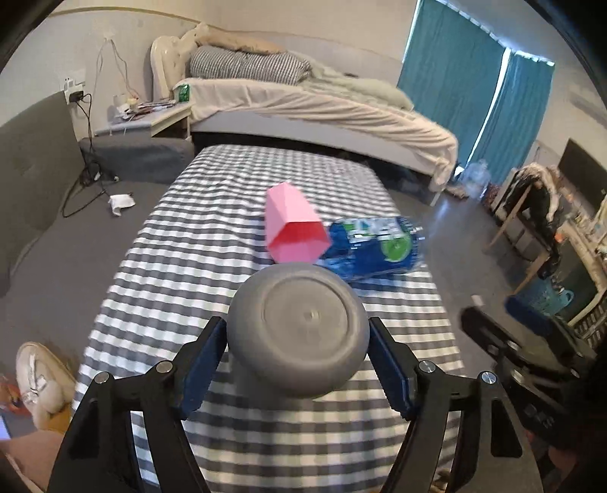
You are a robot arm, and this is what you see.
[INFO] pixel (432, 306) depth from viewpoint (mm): 253
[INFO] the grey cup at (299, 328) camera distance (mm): 92
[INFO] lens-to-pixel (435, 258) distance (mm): 1169
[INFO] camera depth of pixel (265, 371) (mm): 83
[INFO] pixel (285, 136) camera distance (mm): 1301
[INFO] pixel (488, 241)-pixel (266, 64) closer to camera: pixel (266, 64)
